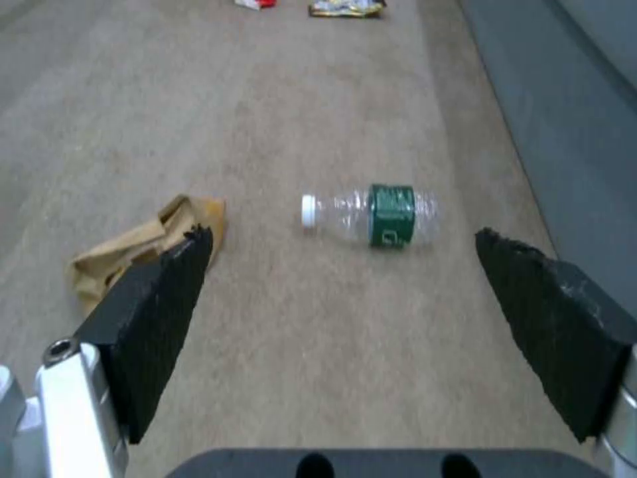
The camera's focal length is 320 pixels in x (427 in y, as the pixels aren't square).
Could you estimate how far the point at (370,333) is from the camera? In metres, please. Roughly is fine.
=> Roughly 0.37 m
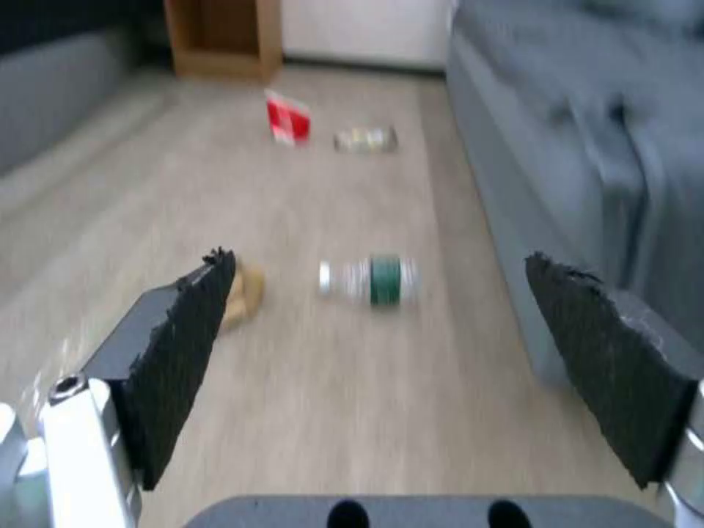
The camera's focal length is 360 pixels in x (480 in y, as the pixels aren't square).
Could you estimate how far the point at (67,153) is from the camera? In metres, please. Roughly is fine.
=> Roughly 0.99 m
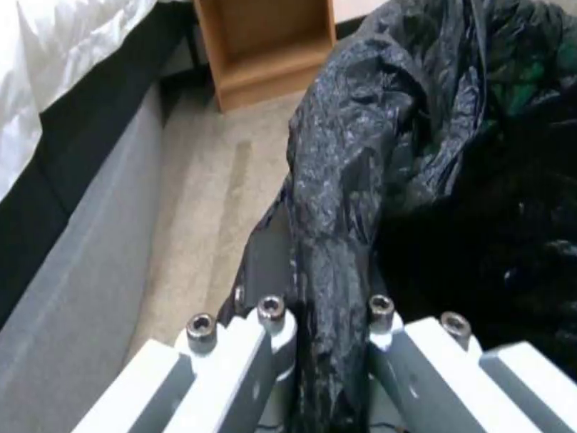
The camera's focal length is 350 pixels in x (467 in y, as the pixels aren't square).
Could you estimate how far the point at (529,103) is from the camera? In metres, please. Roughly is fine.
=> Roughly 0.18 m
